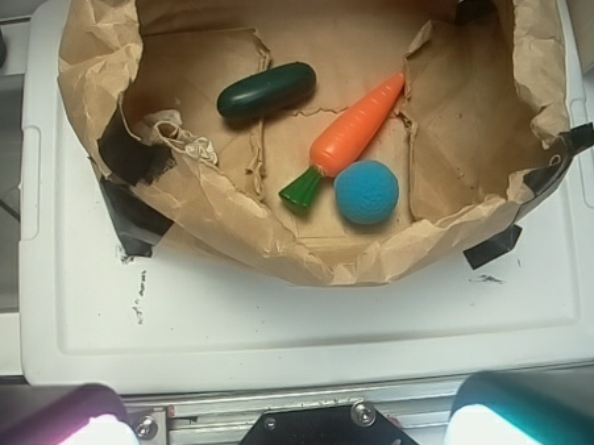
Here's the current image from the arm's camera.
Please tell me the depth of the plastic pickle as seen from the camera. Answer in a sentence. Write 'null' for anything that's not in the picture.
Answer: That's 0.289 m.
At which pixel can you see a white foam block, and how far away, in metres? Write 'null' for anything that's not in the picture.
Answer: null
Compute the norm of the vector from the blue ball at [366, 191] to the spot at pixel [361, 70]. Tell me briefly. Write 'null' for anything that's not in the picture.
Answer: Close to 0.103 m.
